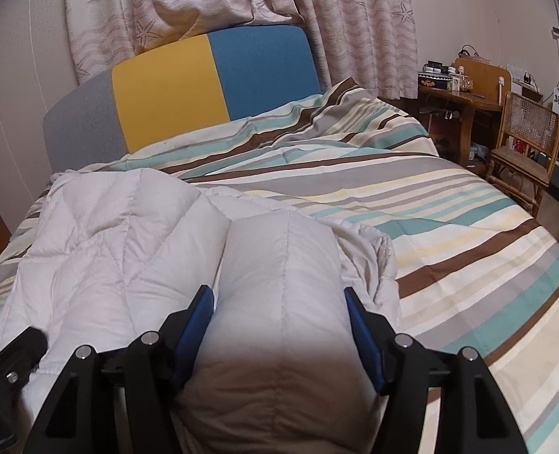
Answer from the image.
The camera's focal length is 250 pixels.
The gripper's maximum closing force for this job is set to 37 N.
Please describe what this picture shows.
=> The picture shows a bedroom in which black gripper fingers are pressed against a pale, puffy piece of fabric in front of a bed, with a wooden desk and a chair in the background.
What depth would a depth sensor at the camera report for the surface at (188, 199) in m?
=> About 0.151 m.
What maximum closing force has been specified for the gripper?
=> The maximum closing force is 37 N.
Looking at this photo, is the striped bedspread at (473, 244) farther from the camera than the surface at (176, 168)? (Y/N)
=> N.
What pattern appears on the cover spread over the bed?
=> Multicoloured stripes
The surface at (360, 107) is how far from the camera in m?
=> About 0.638 m.
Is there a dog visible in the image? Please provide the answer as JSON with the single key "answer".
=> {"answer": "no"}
